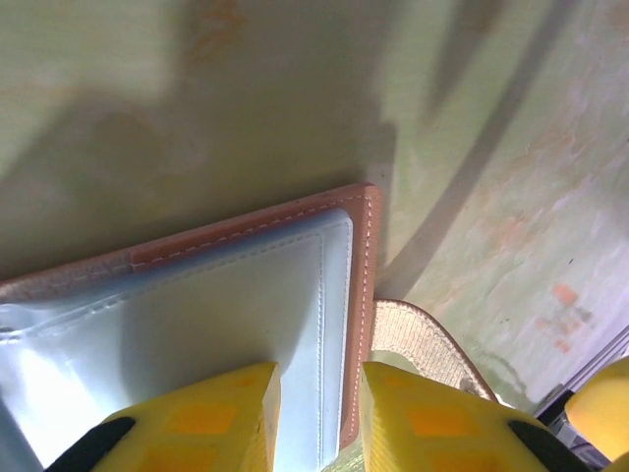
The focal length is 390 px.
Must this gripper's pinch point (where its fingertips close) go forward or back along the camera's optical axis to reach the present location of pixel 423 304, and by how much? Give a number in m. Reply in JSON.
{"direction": "forward", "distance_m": 0.048}

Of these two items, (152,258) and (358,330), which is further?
(358,330)

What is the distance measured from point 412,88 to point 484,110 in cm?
3.4

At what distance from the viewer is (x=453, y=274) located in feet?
0.483

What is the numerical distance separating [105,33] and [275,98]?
3.0 cm

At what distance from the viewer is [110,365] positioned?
0.067 metres

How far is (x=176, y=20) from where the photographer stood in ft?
0.193

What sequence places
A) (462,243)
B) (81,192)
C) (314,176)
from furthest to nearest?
(462,243)
(314,176)
(81,192)

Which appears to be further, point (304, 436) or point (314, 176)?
point (304, 436)

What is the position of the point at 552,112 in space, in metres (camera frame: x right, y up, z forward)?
(0.087, 0.045, 0.139)

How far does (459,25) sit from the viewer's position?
0.094 m

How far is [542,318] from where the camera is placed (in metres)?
0.245

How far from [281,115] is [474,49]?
0.197 ft

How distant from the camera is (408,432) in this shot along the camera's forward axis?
0.202 ft

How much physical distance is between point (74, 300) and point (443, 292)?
0.126 metres

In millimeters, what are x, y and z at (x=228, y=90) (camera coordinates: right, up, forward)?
(-15, 26, 68)

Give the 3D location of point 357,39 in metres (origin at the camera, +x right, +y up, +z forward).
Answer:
(0.009, 0.040, 0.079)

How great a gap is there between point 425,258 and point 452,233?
1.4 centimetres

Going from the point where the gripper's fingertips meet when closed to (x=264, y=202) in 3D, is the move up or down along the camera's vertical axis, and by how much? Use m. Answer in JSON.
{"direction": "up", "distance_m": 0.037}

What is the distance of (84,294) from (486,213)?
130 mm

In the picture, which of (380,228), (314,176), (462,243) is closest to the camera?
(314,176)

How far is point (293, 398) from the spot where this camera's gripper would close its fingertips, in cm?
1.7

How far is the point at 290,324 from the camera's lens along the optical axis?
89 millimetres

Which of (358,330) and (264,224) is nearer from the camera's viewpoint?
(264,224)

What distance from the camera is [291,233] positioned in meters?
0.079

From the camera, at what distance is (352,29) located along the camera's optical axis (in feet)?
0.253

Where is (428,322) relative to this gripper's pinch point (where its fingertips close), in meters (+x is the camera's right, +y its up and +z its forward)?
(0.032, 0.005, 0.017)
